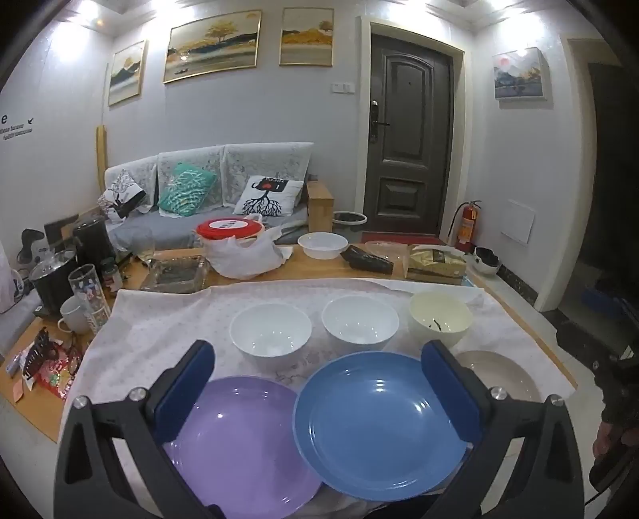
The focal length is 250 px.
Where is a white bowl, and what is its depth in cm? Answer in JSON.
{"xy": [269, 330], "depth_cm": 38.4}
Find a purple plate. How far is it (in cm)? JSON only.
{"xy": [234, 451], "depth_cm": 21.3}
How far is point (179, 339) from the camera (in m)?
0.37
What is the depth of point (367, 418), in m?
0.25
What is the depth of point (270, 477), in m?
0.19
